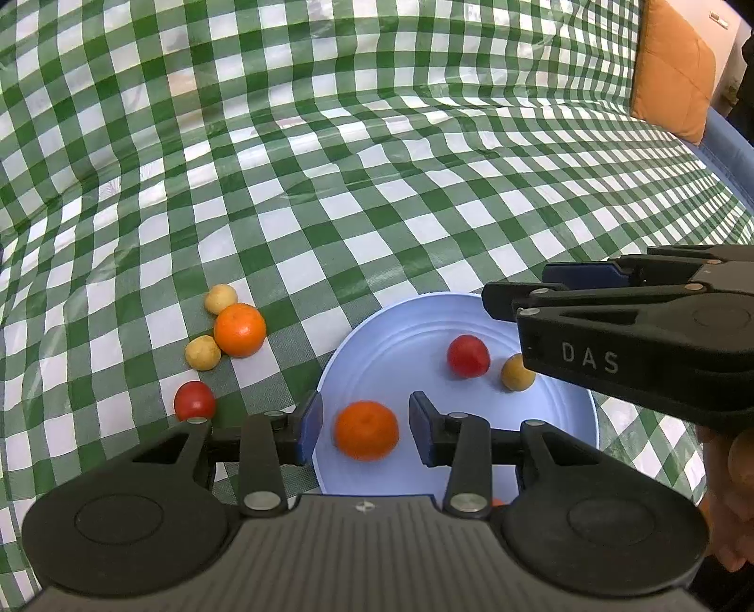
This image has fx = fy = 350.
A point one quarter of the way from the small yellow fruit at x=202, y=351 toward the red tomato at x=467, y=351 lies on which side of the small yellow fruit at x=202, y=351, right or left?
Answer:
Right.
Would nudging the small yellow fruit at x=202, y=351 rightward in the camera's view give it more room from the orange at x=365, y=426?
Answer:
No.
